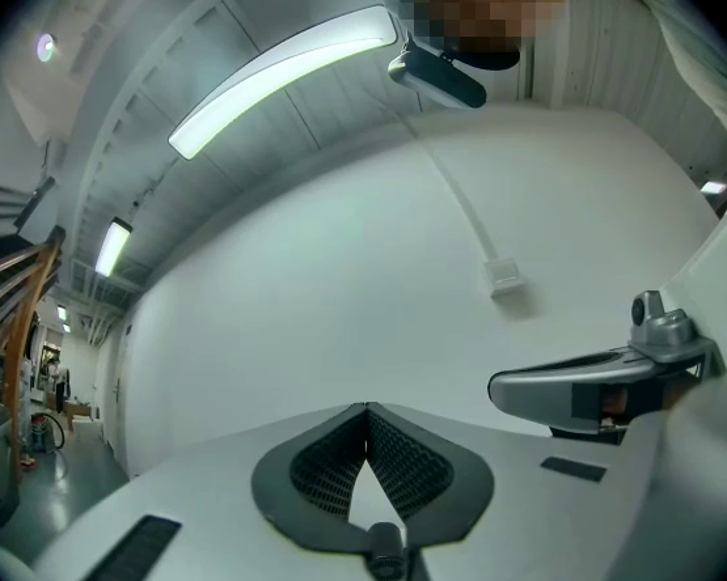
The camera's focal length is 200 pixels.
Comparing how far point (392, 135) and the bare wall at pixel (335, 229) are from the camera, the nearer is the bare wall at pixel (335, 229).
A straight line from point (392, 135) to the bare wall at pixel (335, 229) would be 71.0 cm long.
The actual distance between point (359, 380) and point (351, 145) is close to 122.2 cm.
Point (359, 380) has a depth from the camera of 49.9 cm.
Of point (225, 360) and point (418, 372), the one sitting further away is point (225, 360).
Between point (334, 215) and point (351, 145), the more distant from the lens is point (351, 145).
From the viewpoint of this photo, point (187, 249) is 136.0 cm away.
